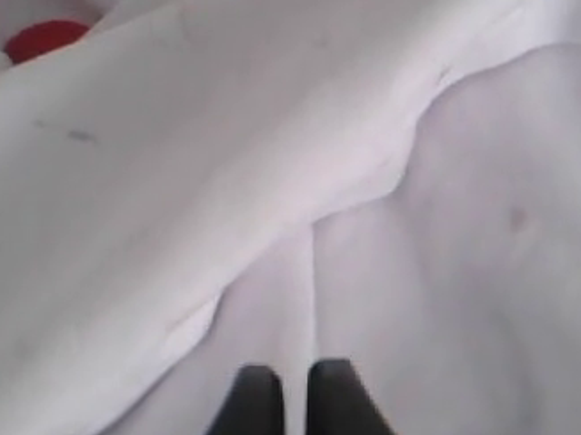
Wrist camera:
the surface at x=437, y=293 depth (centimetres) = 21.5
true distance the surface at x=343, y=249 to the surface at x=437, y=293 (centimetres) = 2.6
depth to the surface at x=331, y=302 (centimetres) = 21.9
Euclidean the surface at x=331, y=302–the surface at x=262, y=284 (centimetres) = 2.0
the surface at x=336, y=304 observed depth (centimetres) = 21.9
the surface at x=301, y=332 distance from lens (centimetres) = 21.1
